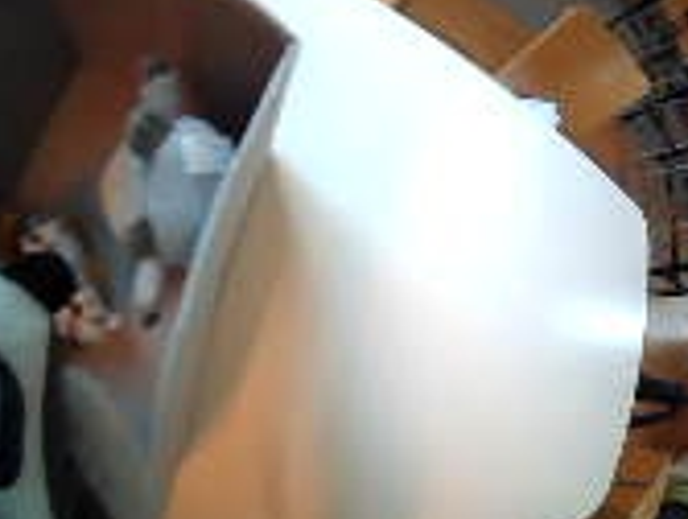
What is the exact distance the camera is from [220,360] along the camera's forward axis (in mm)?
269

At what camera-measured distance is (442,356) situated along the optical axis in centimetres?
33.7

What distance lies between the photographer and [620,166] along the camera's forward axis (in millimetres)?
1520

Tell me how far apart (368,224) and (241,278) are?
13.5 centimetres

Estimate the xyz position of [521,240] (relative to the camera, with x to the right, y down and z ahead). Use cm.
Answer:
(24.5, -2.2, 38.8)

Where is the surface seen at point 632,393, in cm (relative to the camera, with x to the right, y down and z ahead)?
(61.7, 32.1, 47.6)

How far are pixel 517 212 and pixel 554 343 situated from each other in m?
0.212

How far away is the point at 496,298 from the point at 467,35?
1.664 m

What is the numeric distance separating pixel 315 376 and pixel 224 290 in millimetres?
116

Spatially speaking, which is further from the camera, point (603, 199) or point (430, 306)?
point (603, 199)

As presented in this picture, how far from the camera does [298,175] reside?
30.0cm

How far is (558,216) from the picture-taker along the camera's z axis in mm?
419

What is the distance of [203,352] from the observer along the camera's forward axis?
264 mm

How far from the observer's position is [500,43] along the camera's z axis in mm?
1405

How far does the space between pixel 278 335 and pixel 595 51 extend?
0.850m

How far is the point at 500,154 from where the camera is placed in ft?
1.262

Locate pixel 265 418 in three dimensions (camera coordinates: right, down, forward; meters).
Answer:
(-0.076, 0.149, 0.275)

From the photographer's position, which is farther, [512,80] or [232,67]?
[512,80]

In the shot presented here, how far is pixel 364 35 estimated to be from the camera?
1.081ft

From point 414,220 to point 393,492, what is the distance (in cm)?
31.4

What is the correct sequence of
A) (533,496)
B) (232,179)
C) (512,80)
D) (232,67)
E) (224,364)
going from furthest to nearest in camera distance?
(512,80), (533,496), (224,364), (232,67), (232,179)

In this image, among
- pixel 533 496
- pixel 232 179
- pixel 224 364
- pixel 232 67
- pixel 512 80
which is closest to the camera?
pixel 232 179

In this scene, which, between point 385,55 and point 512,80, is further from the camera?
point 512,80
